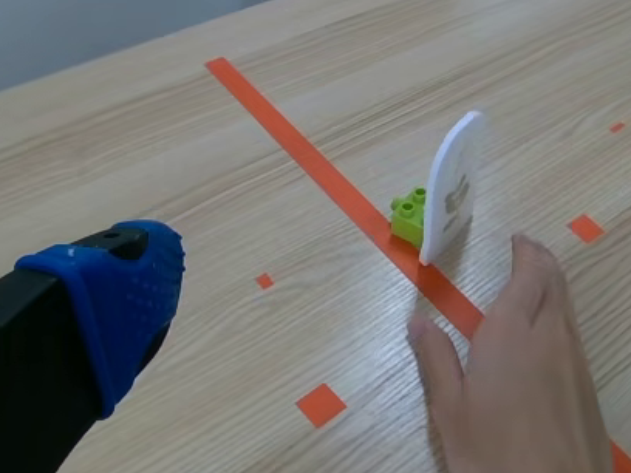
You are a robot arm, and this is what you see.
Query: which one closer to camera, the green block at x=409, y=215 or the spot at x=537, y=326?
Result: The spot at x=537, y=326
Query: Could you estimate how far the spot at x=302, y=285 is from the camera? No need to be exact. Say it as you would aloud.
Result: Three hundred eighty millimetres
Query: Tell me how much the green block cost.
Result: The photo can't show what the green block cost, so I can't tell.
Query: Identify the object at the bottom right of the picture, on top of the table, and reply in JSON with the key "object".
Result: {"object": "human hand"}
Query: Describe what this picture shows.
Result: A person's hand reaches toward a flat white piece with a rounded top standing against a green toy block on a wooden table marked with orange tape, with a blue-tipped black gripper finger at the left.
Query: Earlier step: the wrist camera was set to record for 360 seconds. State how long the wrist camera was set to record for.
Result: The wrist camera was set to record for 360 seconds.
